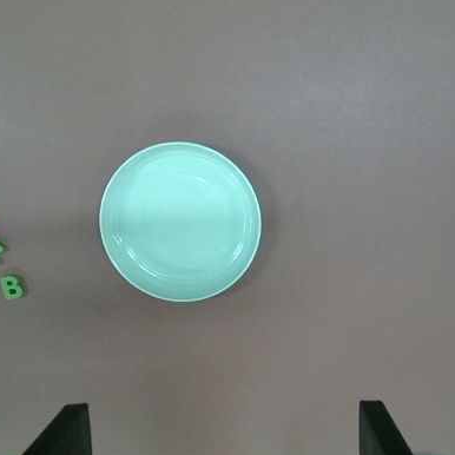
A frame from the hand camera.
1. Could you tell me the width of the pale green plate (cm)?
19.8
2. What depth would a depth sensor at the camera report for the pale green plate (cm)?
58.0
